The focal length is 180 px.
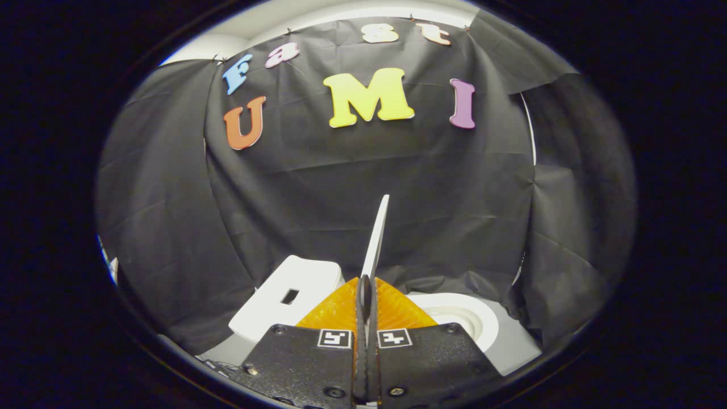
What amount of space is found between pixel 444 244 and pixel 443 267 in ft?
0.672

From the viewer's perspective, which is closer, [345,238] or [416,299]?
[416,299]

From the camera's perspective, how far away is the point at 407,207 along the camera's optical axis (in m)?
0.967

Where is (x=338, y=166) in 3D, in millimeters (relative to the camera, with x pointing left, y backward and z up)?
(151, -898, 238)

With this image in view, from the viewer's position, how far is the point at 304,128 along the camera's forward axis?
2.724ft

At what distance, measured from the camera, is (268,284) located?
1.318 ft

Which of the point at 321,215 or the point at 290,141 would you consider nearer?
the point at 290,141

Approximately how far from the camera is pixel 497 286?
89.3 centimetres

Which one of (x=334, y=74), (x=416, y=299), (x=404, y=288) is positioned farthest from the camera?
(x=404, y=288)

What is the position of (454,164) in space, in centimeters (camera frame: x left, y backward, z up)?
(-44.6, -85.2, 25.5)

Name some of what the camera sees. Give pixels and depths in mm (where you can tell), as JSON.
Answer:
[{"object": "bowl", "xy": [473, 318], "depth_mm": 409}, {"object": "toilet lid", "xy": [377, 238]}]

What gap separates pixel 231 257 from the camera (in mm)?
925

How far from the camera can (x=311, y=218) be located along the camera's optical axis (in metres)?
1.025

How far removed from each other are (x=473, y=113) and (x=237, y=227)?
5.383 feet

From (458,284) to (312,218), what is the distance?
1.100 metres

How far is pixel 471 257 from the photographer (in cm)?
100.6

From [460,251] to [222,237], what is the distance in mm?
1548

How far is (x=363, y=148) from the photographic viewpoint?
853 millimetres
